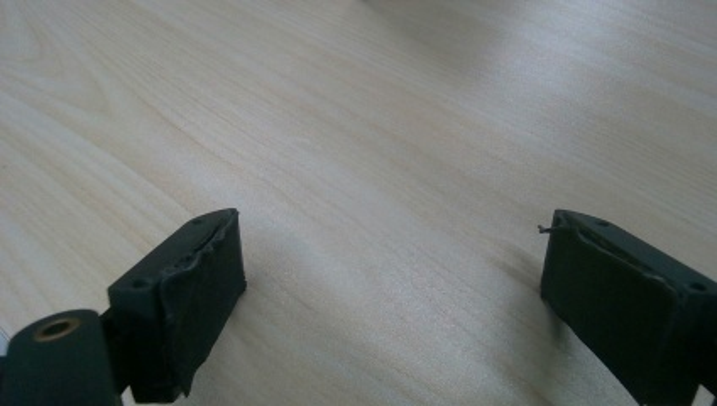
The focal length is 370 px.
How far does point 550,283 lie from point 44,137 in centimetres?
17.2

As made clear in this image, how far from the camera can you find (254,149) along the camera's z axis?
12.9 centimetres

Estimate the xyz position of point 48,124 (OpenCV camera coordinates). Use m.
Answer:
(-0.115, -0.029, 0.135)

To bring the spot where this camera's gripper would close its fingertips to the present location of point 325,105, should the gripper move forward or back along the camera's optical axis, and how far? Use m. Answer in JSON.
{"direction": "forward", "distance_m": 0.027}

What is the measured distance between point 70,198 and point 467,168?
131 millimetres

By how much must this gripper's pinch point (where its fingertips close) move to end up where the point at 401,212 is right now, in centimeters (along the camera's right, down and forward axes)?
(0.5, -0.4, 0.4)

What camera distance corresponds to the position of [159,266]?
0.062m

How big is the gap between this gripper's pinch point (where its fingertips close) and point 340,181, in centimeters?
2.2

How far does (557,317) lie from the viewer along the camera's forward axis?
100mm

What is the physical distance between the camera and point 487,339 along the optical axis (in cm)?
9.7

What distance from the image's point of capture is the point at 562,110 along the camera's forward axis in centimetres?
13.7

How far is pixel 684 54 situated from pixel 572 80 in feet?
0.171

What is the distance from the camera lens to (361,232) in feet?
0.370

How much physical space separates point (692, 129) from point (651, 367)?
0.116m

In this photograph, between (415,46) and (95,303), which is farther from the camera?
(415,46)

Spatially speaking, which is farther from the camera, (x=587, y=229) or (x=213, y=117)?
(x=213, y=117)

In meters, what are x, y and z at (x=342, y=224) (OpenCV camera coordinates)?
(-0.005, 0.007, 0.114)

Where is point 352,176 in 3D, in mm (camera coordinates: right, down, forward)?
(-2, -9, 123)

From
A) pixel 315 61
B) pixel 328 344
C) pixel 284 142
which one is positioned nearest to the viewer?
pixel 328 344

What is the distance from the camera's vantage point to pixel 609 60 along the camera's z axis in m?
0.151

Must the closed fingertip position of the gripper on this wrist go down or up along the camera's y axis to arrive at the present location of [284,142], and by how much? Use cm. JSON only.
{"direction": "up", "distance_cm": 2.8}

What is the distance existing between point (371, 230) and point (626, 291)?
0.065m

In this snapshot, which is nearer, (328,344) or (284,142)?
(328,344)

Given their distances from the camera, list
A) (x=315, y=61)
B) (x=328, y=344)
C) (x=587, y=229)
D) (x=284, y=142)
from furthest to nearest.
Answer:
(x=315, y=61) → (x=284, y=142) → (x=328, y=344) → (x=587, y=229)

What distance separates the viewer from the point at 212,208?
0.385 feet

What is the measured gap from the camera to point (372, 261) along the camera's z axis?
0.108 metres

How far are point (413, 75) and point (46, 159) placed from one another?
0.137 m
